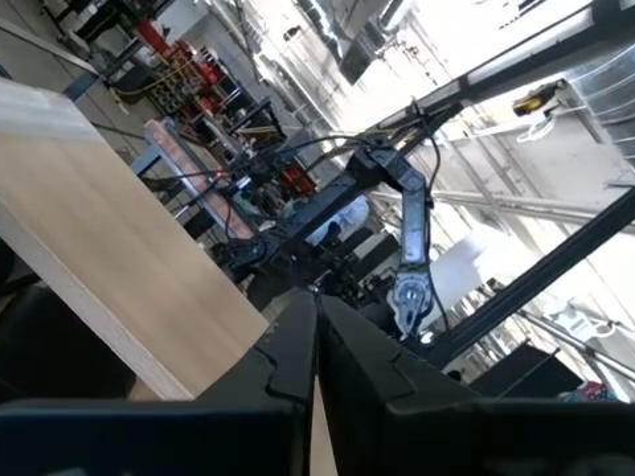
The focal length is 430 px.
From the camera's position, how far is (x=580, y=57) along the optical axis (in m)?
2.06

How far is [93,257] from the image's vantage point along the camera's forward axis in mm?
166

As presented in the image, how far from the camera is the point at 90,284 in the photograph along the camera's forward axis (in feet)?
0.49

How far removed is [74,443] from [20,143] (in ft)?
0.57

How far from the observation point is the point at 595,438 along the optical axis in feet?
0.12

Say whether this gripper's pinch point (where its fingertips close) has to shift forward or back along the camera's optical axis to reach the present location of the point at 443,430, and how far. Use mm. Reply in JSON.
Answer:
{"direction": "back", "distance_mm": 65}

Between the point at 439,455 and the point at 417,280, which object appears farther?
the point at 417,280

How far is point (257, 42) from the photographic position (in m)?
5.45

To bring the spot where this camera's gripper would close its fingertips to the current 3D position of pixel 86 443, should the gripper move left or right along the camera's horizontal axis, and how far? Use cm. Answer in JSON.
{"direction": "left", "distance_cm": 2.0}

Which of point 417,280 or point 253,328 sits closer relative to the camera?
point 253,328

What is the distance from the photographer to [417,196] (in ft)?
2.56

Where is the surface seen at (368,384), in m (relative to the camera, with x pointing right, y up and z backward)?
(0.008, -0.022, -0.065)

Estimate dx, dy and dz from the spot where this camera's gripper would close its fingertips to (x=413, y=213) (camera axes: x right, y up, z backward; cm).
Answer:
(16.7, 6.3, -66.4)

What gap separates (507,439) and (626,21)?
7.159 feet

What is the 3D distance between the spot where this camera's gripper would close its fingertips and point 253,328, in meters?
0.28

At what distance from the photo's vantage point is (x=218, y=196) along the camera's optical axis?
2.00m

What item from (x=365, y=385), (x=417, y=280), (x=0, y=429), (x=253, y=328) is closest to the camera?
(x=0, y=429)

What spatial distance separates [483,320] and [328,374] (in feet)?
2.35

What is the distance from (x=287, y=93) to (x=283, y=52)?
52.2 cm

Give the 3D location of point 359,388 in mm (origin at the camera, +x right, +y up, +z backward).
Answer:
(7, -24, -69)

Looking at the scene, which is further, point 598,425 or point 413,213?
point 413,213

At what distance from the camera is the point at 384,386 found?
63 millimetres

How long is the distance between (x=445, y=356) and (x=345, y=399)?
68.4 cm

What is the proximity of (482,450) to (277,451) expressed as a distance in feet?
0.06

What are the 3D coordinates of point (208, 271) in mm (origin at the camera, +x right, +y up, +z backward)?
(-95, -29, -366)

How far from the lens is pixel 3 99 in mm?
169

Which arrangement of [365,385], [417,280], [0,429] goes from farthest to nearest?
1. [417,280]
2. [365,385]
3. [0,429]
